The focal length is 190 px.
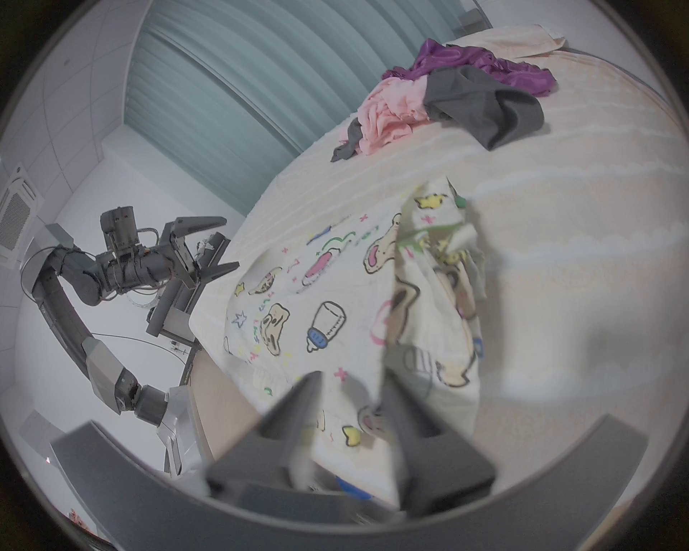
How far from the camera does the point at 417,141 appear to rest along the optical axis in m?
0.254

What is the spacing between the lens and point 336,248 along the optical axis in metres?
0.185

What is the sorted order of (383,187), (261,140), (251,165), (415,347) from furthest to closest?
(251,165) → (261,140) → (383,187) → (415,347)

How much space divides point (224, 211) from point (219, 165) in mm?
748

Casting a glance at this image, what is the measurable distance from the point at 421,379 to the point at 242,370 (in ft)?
0.884

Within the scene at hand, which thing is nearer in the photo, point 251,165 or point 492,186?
point 492,186

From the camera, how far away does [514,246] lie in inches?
3.91

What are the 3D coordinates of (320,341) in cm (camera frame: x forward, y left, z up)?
(13.8, 1.8, -5.0)

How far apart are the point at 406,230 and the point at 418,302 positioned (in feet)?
0.161

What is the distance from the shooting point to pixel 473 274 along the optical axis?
86 millimetres

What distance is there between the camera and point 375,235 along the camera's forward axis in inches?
5.75

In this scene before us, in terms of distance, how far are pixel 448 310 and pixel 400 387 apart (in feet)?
0.166

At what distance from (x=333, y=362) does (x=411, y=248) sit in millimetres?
91

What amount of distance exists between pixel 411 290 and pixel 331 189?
1.096 ft

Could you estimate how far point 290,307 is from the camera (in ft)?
0.585

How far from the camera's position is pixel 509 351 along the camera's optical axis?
7.6 cm

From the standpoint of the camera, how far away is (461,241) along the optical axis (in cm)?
8.6

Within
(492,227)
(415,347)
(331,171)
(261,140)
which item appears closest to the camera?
(415,347)

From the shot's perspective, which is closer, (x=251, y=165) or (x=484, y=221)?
(x=484, y=221)

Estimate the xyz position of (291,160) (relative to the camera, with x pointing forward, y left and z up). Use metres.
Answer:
(1.647, 0.521, 1.166)

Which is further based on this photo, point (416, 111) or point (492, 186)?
point (416, 111)

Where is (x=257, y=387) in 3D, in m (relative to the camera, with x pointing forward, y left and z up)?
(0.204, 0.111, -0.143)

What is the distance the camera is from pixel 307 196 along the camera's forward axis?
1.503ft
